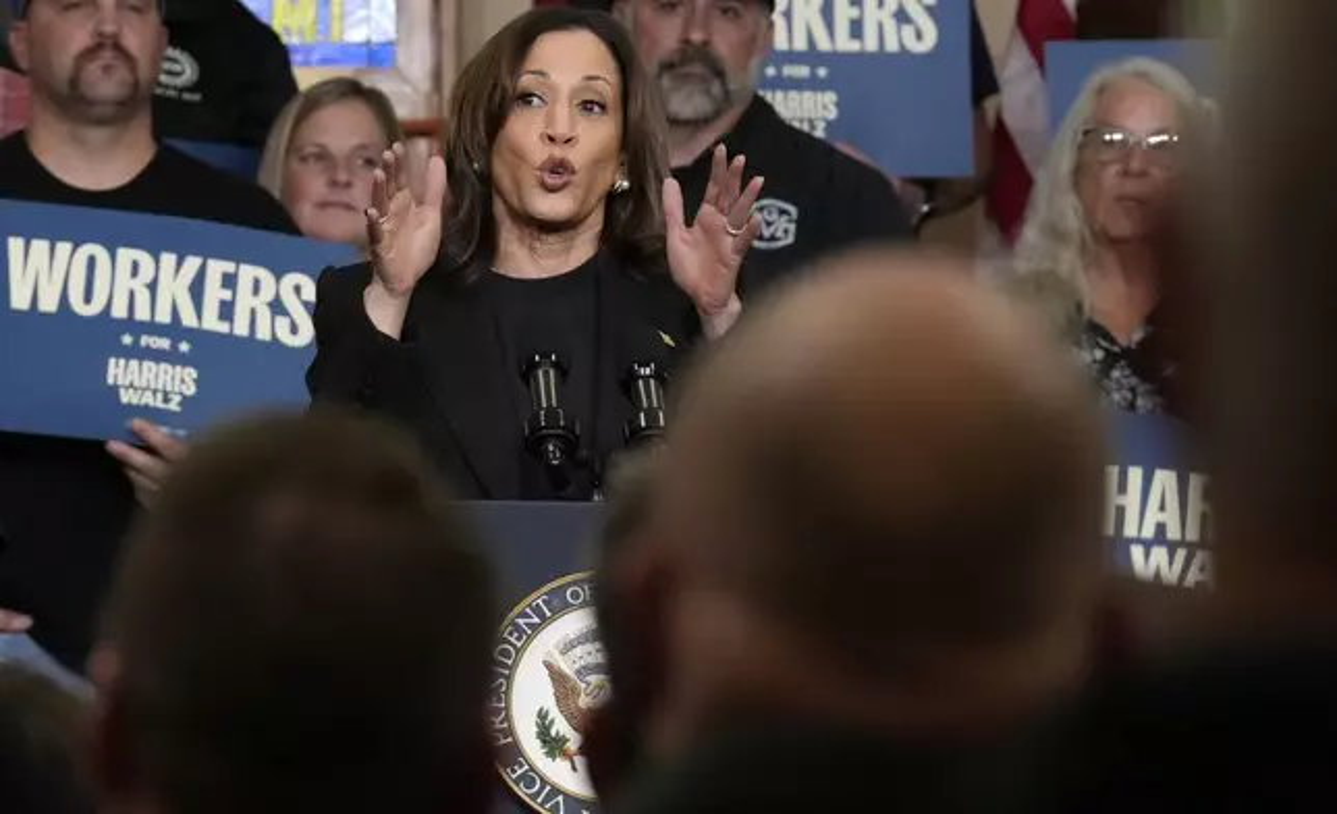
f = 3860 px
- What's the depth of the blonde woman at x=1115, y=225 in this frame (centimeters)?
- The camera is 453.3 centimeters from the blonde woman at x=1115, y=225.
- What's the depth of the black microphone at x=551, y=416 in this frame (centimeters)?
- The camera is 355.9 centimeters from the black microphone at x=551, y=416.
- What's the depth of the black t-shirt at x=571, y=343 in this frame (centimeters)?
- The camera is 376.5 centimeters from the black t-shirt at x=571, y=343.
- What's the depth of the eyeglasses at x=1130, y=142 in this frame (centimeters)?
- The camera is 459.4 centimeters from the eyeglasses at x=1130, y=142.
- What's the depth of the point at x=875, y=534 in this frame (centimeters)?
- The camera is 212.9 centimeters from the point at x=875, y=534.
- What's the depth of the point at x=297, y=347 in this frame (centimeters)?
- The camera is 417.2 centimeters from the point at x=297, y=347.
